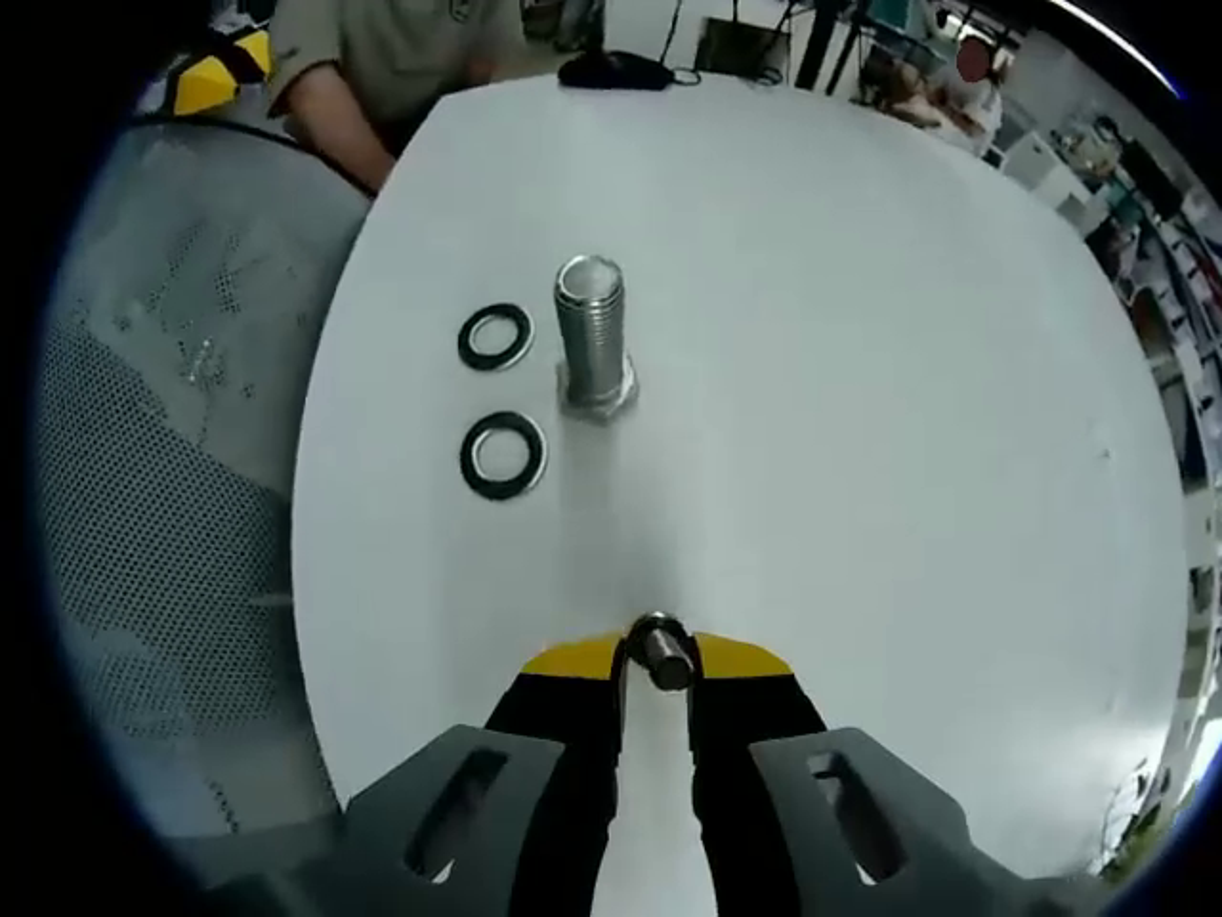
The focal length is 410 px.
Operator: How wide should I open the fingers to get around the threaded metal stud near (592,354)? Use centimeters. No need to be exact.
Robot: 2 cm
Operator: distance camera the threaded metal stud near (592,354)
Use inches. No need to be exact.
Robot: 5 in
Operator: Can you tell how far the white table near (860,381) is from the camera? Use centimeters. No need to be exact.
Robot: 17 cm
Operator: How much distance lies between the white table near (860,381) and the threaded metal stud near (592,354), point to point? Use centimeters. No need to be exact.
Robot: 13 cm
